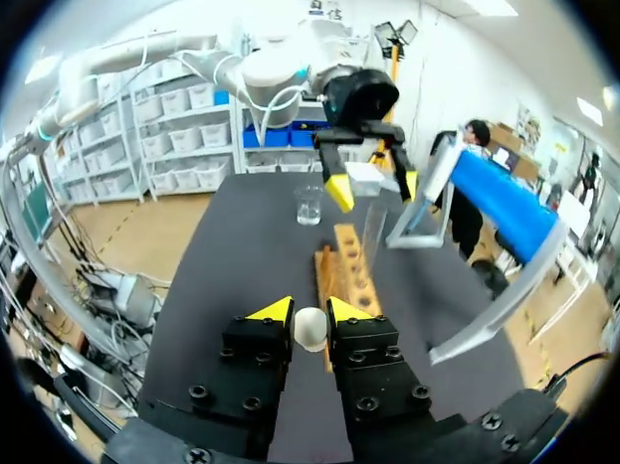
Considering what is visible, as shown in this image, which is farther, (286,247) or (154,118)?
(154,118)

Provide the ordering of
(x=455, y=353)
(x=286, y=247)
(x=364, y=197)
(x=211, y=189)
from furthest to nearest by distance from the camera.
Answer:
(x=211, y=189), (x=364, y=197), (x=286, y=247), (x=455, y=353)

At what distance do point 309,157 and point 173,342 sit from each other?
211.4 cm

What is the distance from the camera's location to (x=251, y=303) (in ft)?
1.138

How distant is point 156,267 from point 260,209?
1.299m

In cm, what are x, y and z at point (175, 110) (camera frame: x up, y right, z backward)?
(114.4, -129.6, -145.6)

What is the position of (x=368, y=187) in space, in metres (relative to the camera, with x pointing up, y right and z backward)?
(0.141, 0.186, -0.639)

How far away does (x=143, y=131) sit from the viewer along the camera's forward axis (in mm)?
1761

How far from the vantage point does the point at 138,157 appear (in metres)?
1.820

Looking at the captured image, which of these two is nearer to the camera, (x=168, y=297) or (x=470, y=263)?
(x=168, y=297)

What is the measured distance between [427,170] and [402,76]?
2.348 metres

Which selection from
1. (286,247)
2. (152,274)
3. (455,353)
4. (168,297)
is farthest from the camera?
(152,274)

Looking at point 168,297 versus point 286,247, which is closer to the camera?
point 168,297

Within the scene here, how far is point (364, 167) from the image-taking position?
68.7 centimetres

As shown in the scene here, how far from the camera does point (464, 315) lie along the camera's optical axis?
31.4 centimetres

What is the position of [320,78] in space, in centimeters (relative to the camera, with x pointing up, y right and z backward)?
(22.4, 1.6, -24.8)

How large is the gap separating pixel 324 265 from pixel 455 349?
10.57 inches

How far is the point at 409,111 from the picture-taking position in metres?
2.048

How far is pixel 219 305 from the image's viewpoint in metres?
0.336

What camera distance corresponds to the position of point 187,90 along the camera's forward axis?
139.5 cm

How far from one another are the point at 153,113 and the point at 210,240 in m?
1.931

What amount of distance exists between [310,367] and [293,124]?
2.161 metres

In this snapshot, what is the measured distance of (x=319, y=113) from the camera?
6.861 ft
